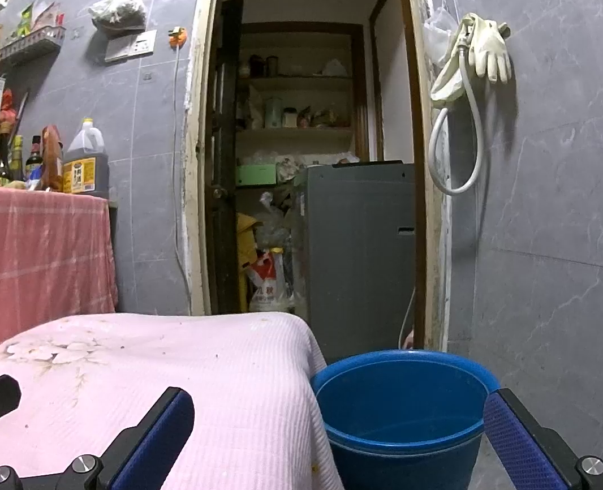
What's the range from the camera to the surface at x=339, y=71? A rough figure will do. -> The picture puts the surface at x=339, y=71 at a depth of 2.2 m.
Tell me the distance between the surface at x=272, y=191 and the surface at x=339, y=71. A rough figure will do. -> A string stretched from the surface at x=272, y=191 to the surface at x=339, y=71 would measure 1.0 m.
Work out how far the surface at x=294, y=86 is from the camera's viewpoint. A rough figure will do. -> The surface at x=294, y=86 sits 2.2 m from the camera.
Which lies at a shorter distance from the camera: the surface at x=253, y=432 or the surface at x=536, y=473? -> When the surface at x=253, y=432 and the surface at x=536, y=473 are compared by distance to the camera, the closer is the surface at x=536, y=473.
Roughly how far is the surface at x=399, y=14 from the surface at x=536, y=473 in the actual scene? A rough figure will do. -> The surface at x=399, y=14 and the surface at x=536, y=473 are 2.0 m apart.
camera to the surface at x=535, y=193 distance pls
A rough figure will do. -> From the lens, the surface at x=535, y=193 is about 0.7 m away.
